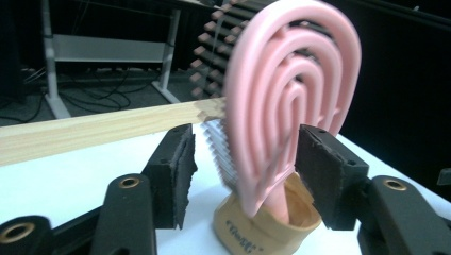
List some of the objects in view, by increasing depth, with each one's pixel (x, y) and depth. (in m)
white desk: [61, 188], 0.225 m
white desk: [57, 47], 1.290 m
black cable: [95, 96], 1.556 m

